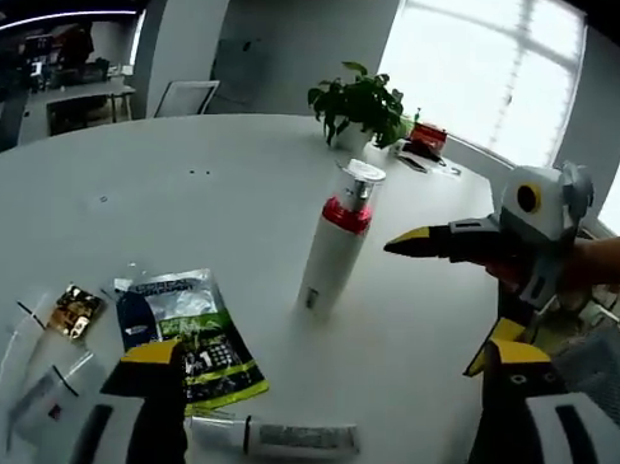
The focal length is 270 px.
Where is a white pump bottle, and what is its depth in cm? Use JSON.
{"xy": [335, 244], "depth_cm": 22.9}
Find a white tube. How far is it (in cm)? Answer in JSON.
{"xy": [273, 435], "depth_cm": 13.7}
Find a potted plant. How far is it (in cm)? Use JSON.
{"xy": [358, 107], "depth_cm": 86.3}
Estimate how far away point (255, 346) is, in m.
0.228
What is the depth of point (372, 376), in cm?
23.0
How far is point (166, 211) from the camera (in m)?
0.361
